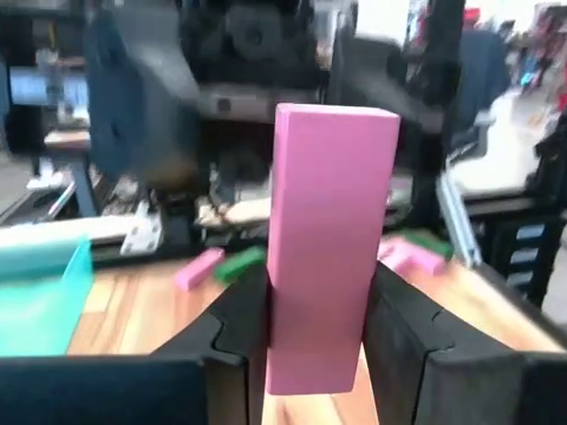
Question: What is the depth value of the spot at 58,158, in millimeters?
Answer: Around 145 mm.

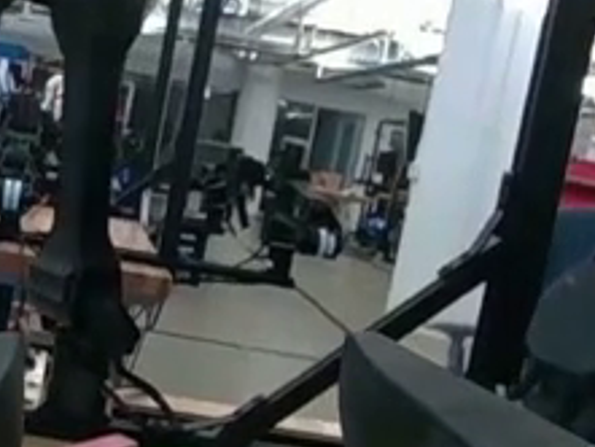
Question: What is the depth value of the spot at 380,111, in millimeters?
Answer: Around 5205 mm.

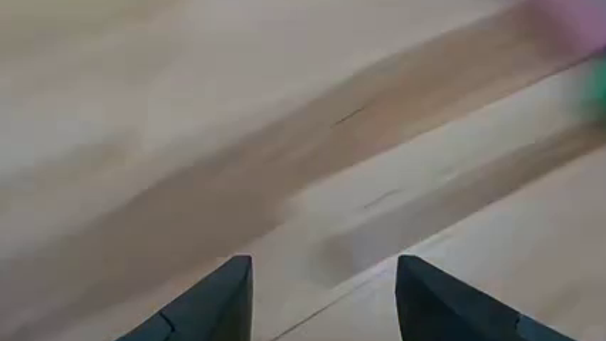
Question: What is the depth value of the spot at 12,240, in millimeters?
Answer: Around 179 mm.

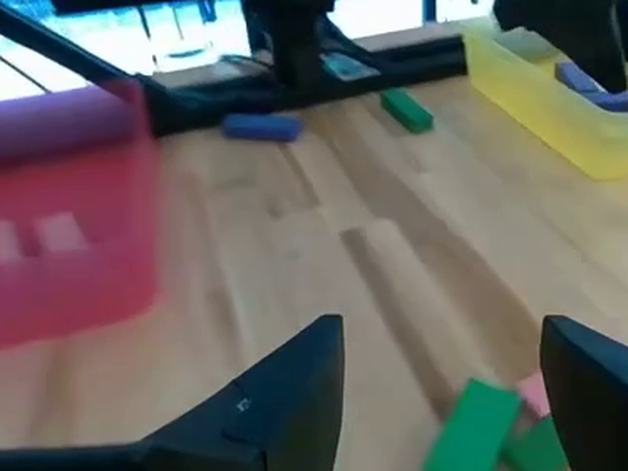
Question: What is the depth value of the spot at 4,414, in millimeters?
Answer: Around 334 mm.

